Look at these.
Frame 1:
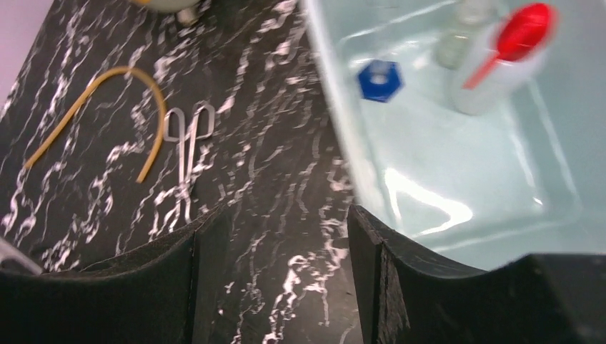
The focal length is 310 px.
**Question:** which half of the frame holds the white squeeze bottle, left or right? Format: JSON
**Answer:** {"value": "right"}

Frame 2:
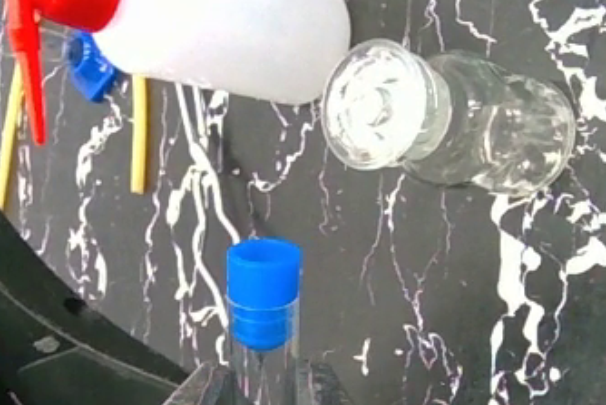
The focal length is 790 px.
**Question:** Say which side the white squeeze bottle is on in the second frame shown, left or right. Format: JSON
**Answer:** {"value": "left"}

